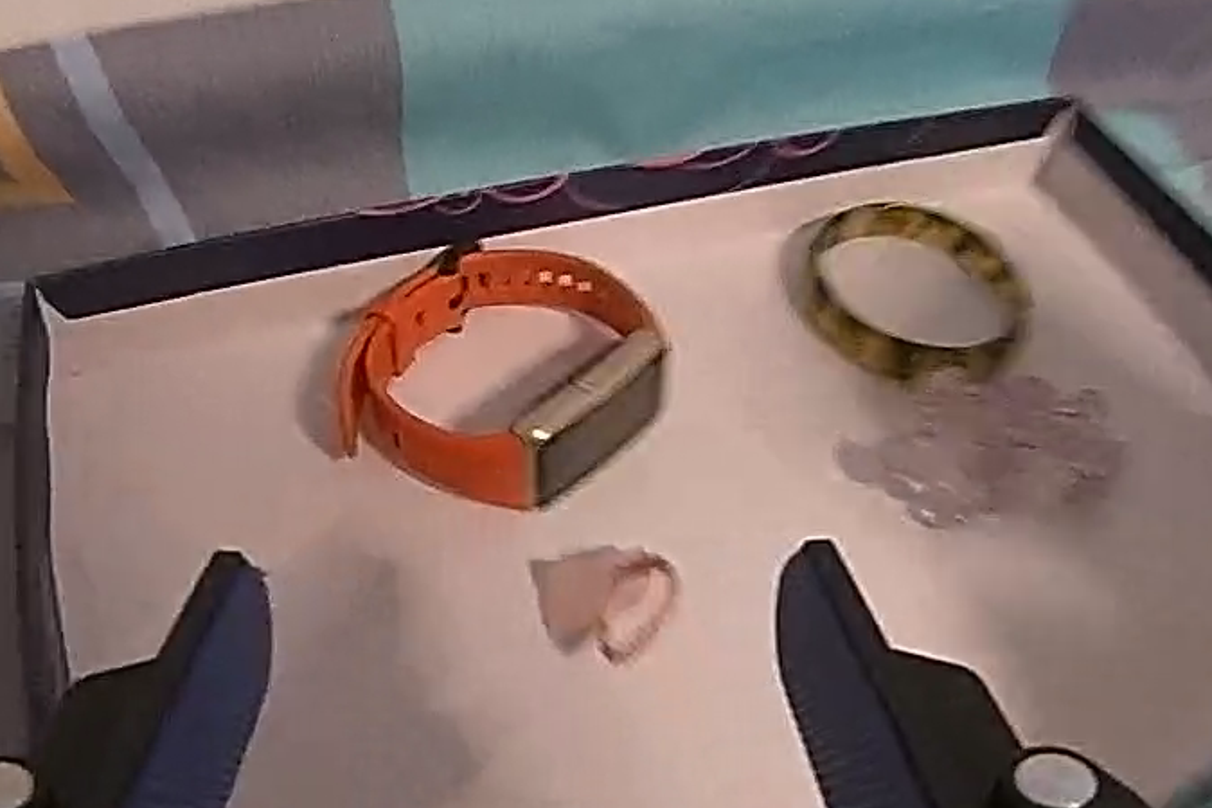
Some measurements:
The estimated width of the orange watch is three inches.
